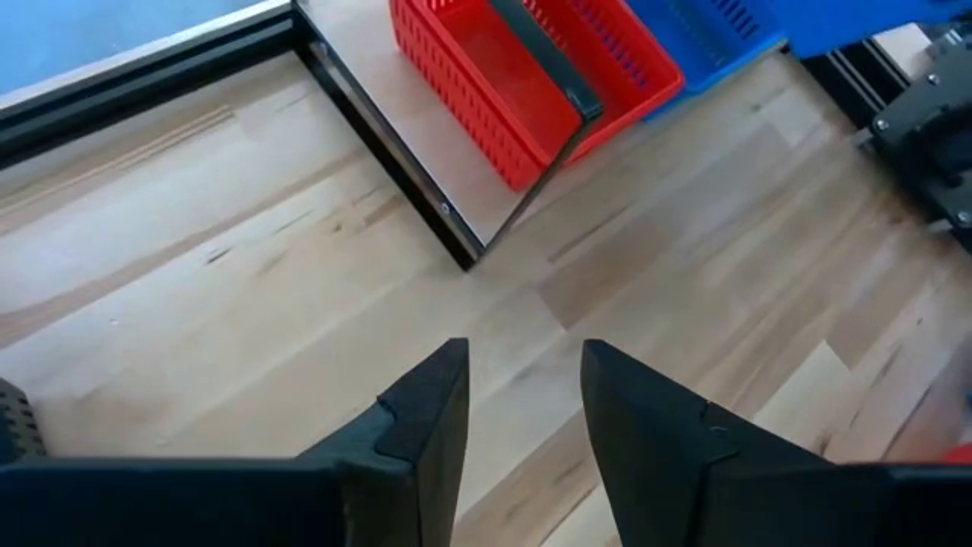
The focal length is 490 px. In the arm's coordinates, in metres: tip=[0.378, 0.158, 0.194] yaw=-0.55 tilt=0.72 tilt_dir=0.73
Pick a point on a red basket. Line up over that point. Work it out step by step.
Red basket: at (514, 134)
Where the gripper would land: (425, 417)
Error right in the image ~ 0.028 m
Error up in the image ~ 0.134 m
Image right, in the arm's axes = (cos(yaw), sin(yaw)) = (cos(-0.55), sin(-0.55)) = (0.853, -0.523)
Image up, in the arm's axes = (-sin(yaw), cos(yaw)) = (0.523, 0.853)
Move = error right * image right + error up * image up = 0.028 * (0.853, -0.523) + 0.134 * (0.523, 0.853) = (0.094, 0.100) m
New position = tip + move = (0.378, 0.158) + (0.094, 0.100) = (0.472, 0.258) m
Distance to move = sqrt(0.094**2 + 0.100**2) = 0.137 m
Lined up before the move (within 0.02 m)? 0.137 >= 0.02, so no
